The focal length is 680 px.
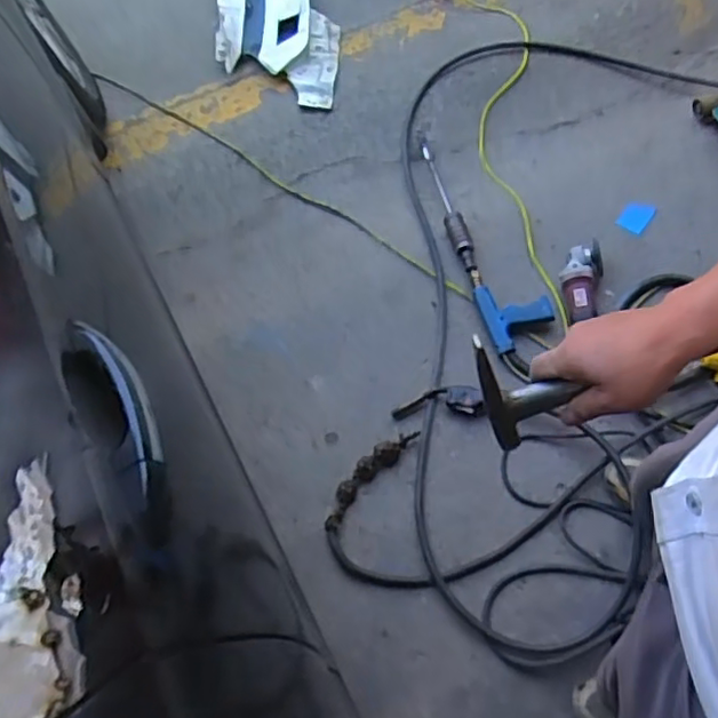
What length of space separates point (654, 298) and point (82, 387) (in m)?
1.133

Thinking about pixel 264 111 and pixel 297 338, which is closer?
pixel 297 338

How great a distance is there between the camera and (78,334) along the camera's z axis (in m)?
0.683

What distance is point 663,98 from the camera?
5.380 ft

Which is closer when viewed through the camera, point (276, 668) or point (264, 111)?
point (276, 668)

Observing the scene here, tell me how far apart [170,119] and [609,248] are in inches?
44.95

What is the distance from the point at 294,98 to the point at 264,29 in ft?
0.658

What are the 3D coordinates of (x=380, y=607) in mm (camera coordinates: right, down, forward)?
(49, 445, 1277)

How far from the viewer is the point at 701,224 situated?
1443mm

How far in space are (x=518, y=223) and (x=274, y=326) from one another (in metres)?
0.603

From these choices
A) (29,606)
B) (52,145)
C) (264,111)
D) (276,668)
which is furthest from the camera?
(264,111)

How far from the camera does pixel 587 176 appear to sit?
61.45 inches

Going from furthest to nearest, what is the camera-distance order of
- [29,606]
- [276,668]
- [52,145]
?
1. [52,145]
2. [276,668]
3. [29,606]

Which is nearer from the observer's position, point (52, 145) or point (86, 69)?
point (52, 145)

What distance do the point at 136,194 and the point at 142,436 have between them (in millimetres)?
1285

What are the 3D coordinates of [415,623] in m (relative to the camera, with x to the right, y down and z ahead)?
(0.111, 0.471, 1.257)

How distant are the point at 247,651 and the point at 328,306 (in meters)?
0.770

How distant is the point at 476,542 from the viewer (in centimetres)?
129.5

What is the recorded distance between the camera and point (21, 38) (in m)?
1.291

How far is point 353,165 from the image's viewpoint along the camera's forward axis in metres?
1.693

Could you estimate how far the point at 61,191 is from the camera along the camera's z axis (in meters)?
1.386

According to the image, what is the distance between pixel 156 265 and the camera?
68.88 inches

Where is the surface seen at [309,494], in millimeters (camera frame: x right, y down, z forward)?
(-86, 263, 1412)
